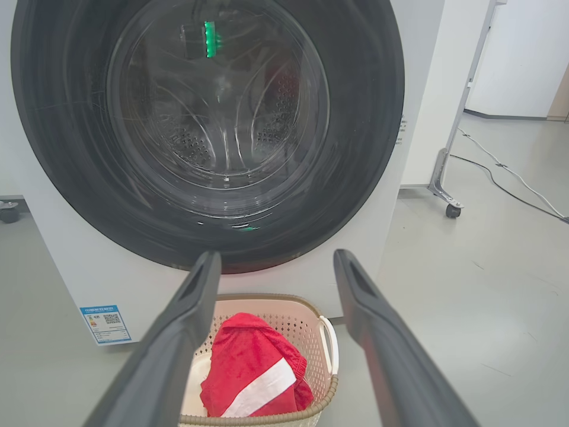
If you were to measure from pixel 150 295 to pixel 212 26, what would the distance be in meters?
0.434

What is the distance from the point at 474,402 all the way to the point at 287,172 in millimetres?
515

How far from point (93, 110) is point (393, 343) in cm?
41.3

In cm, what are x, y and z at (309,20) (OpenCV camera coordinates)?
(2.9, -22.0, 32.8)

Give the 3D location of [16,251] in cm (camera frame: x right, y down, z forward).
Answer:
(-77.6, 11.0, 79.6)

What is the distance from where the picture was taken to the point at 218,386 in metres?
0.395

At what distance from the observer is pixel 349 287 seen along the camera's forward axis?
0.087 metres

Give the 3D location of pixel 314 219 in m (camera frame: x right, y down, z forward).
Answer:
(0.045, 0.011, 0.444)

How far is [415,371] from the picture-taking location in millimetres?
62

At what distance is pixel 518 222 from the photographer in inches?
44.24

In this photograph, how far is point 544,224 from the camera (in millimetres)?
1119

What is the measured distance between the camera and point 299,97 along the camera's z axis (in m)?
0.410

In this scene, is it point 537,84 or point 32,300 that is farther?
point 537,84

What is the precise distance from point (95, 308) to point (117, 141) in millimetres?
310

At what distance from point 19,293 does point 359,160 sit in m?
0.832

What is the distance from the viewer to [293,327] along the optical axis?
54.0 cm

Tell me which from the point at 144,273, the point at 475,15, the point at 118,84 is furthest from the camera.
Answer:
the point at 475,15

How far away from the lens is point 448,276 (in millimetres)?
825

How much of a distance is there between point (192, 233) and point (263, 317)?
0.719ft

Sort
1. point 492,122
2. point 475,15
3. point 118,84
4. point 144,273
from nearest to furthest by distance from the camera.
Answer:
point 118,84, point 144,273, point 475,15, point 492,122

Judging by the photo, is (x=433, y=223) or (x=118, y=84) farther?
(x=433, y=223)

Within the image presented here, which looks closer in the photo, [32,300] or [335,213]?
[335,213]

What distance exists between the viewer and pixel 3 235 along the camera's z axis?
0.858m
